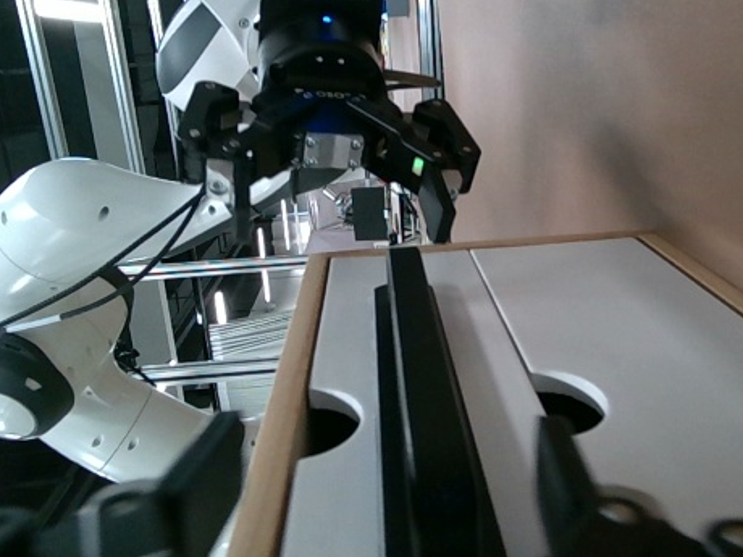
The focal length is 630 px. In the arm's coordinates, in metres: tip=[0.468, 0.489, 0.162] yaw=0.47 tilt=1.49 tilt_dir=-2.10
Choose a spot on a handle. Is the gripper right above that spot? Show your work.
Handle: pixel (430, 435)
Going straight down, the gripper lands at: (392, 438)
Offset right in the image: about 0.013 m
Offset up in the image: about 0.021 m
Image right, in the arm's axes = (cos(yaw), sin(yaw)) = (cos(0.47), sin(0.47)) = (0.892, 0.453)
Image up, in the arm's axes = (-sin(yaw), cos(yaw)) = (-0.453, 0.892)
Move = offset right * image right + offset up * image up = 0.013 * (0.892, 0.453) + 0.021 * (-0.453, 0.892) = (0.002, 0.025) m
Target = tip + move = (0.468, 0.489) + (0.002, 0.025) = (0.470, 0.514) m
Length of the move = sqrt(0.002^2 + 0.025^2) = 0.025 m
Lined up (within 0.02 m)? 0.025 >= 0.02, so no
